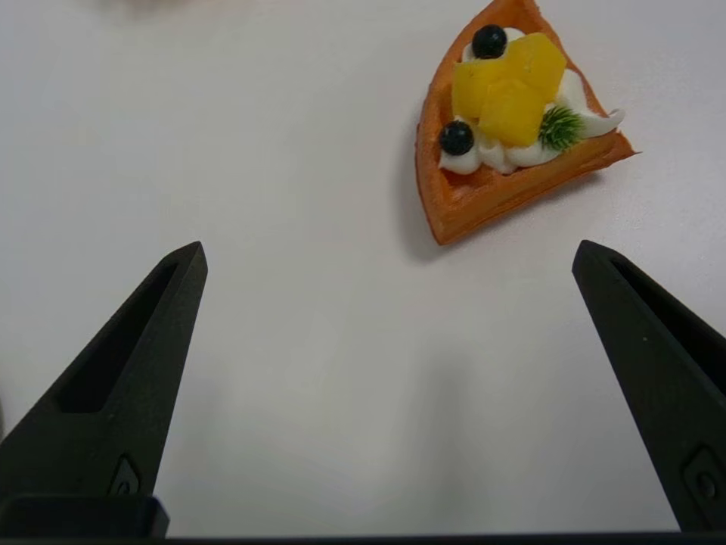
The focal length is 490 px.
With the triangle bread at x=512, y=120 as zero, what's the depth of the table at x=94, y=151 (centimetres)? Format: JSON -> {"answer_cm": 9.7}
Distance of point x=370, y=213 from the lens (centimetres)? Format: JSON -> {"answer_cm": 23.3}
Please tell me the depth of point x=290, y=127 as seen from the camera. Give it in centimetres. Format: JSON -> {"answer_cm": 24.9}
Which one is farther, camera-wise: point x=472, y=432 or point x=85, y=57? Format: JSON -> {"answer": "point x=85, y=57"}
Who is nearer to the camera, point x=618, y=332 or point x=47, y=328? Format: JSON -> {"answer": "point x=618, y=332"}
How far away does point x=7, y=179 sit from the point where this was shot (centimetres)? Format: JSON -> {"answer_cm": 28.0}
